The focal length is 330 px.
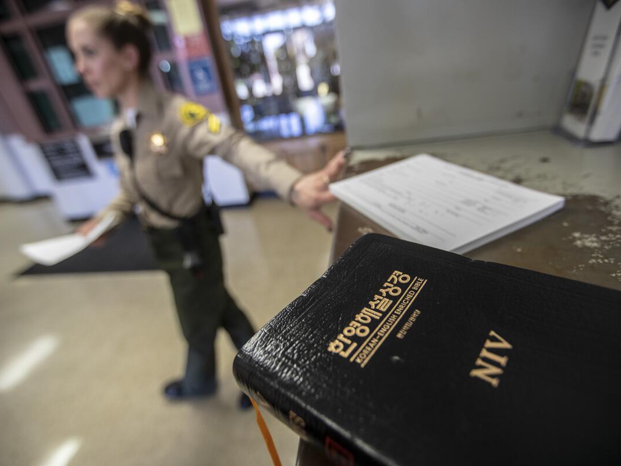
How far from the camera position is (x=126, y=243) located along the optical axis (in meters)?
2.48

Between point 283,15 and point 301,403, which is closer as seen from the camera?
point 301,403

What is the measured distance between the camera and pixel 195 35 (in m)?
2.12

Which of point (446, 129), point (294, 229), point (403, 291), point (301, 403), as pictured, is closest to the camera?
point (301, 403)

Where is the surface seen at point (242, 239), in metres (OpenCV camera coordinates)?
(-0.47, 0.05, 2.25)

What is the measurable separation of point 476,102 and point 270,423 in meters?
1.16

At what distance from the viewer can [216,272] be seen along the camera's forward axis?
109 centimetres

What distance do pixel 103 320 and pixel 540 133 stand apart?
202 centimetres

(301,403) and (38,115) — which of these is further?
(38,115)

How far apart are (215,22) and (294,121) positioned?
35.4 inches

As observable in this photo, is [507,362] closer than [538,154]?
Yes

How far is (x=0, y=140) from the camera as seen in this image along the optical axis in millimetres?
3255

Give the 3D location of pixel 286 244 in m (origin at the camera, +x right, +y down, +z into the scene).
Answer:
(-0.16, 0.08, 2.11)

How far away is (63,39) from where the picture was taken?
2327mm

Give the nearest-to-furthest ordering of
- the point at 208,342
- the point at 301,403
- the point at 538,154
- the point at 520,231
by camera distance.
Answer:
the point at 301,403, the point at 520,231, the point at 538,154, the point at 208,342

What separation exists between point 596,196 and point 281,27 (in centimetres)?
251

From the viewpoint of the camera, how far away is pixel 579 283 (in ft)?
0.85

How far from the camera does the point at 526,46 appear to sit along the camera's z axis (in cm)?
68

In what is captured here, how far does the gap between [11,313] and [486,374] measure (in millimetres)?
2523

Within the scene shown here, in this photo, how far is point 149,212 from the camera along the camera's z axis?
99 centimetres

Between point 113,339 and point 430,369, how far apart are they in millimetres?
1778

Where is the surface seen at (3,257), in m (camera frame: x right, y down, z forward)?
(-2.43, 0.19, 2.54)

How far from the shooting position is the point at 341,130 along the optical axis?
2.51 metres
